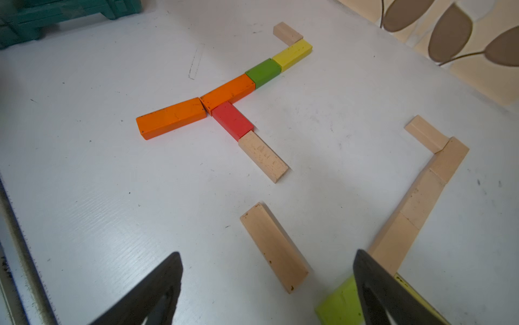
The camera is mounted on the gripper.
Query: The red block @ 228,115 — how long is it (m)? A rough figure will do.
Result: 0.06 meters
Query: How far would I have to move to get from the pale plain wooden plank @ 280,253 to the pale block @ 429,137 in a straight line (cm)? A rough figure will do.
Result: 30 centimeters
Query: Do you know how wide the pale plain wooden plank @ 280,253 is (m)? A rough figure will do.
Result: 0.03 meters
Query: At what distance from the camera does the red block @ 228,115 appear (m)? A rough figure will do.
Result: 0.27 meters
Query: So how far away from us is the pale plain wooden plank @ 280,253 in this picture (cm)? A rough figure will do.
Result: 20 centimeters
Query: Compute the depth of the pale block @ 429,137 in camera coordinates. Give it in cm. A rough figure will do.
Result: 30 centimeters
